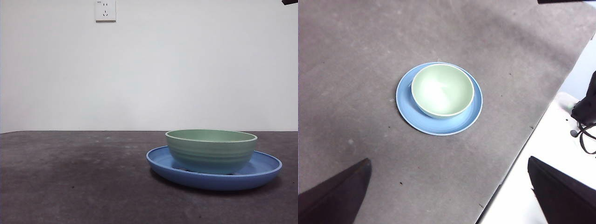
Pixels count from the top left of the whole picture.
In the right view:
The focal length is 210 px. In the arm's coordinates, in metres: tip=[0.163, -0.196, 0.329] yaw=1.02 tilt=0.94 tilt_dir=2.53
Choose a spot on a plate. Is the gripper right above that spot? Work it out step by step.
Plate: at (438, 125)
Where the gripper would land: (437, 223)
Gap right in the image ≈ -0.003 m
Gap up in the image ≈ 0.191 m
Image right, in the arm's axes = (cos(yaw), sin(yaw)) = (cos(1.02), sin(1.02)) = (0.523, 0.852)
Image up, in the arm's axes = (-sin(yaw), cos(yaw)) = (-0.852, 0.523)
Move = gap right × image right + gap up × image up = -0.003 × (0.523, 0.852) + 0.191 × (-0.852, 0.523) = (-0.164, 0.097) m
New position = tip + move = (0.163, -0.196) + (-0.164, 0.097) = (-0.001, -0.099) m
Distance to move = √((-0.164)² + 0.097²) = 0.191 m
Lined up (within 0.02 m)? 0.191 ≥ 0.02, so no
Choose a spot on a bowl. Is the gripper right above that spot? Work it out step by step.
Bowl: at (443, 90)
Where the gripper would land: (437, 223)
Gap right in the image ≈ 0.005 m
Gap up in the image ≈ 0.284 m
Image right, in the arm's axes = (cos(yaw), sin(yaw)) = (cos(1.02), sin(1.02)) = (0.523, 0.852)
Image up, in the arm's axes = (-sin(yaw), cos(yaw)) = (-0.852, 0.523)
Move = gap right × image right + gap up × image up = 0.005 × (0.523, 0.852) + 0.284 × (-0.852, 0.523) = (-0.239, 0.153) m
New position = tip + move = (0.163, -0.196) + (-0.239, 0.153) = (-0.076, -0.043) m
Distance to move = √((-0.239)² + 0.153²) = 0.284 m
Lined up (within 0.02 m)? 0.284 ≥ 0.02, so no
